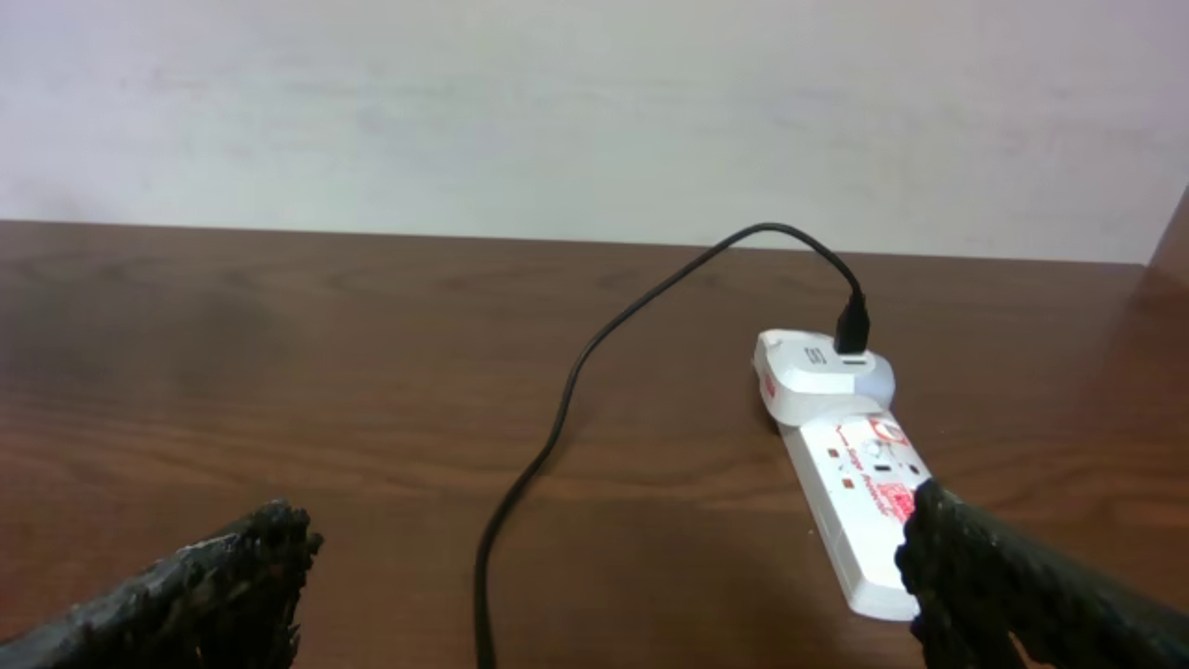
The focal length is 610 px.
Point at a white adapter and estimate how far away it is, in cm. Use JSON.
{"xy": [827, 391], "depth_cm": 32.9}
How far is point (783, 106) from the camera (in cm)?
55.3
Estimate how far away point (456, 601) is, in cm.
26.6
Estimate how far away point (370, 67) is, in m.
0.54
